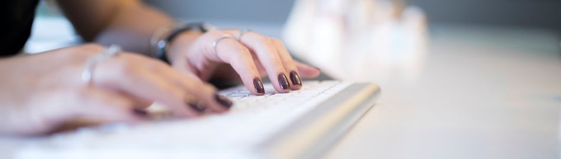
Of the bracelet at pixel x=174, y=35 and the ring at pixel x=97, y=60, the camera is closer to the ring.
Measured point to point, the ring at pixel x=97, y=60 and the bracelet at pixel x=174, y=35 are 36 cm apart.
